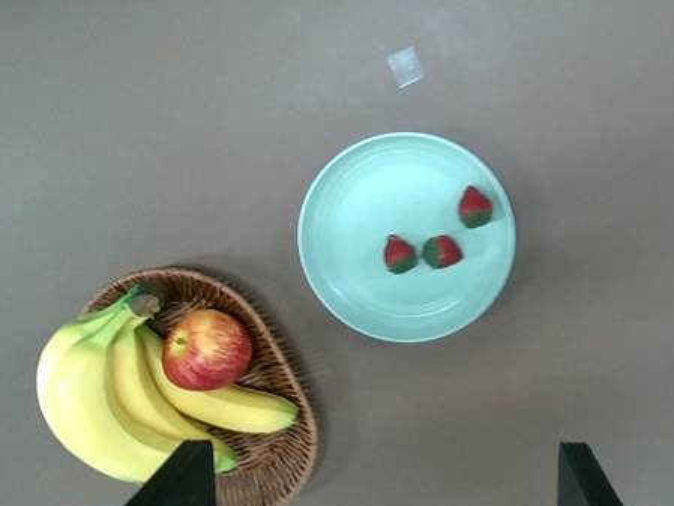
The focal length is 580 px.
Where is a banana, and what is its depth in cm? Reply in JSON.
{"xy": [242, 409], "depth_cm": 55.0}
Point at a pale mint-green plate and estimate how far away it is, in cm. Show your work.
Position in the image: (398, 183)
Edges: (297, 237), (515, 237)
Apparent span = 515 - 297 = 218 px
Physical span ≈ 19.9 cm
Depth = focal length · physical span / apparent span = 580 · 19.9 / 218 = 52.9 cm
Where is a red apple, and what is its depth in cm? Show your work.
Position in the image: (207, 349)
Edges: (164, 349), (251, 349)
Apparent span = 251 - 164 = 87 px
Physical span ≈ 7.6 cm
Depth = focal length · physical span / apparent span = 580 · 7.6 / 87 = 50.7 cm
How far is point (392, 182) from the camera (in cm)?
54.4
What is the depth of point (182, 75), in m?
0.533
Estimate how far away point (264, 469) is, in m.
0.605
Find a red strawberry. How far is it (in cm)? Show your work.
Position in the image: (442, 251)
Edges: (424, 252), (461, 252)
Apparent span = 461 - 424 = 37 px
Physical span ≈ 3.5 cm
Depth = focal length · physical span / apparent span = 580 · 3.5 / 37 = 54.9 cm
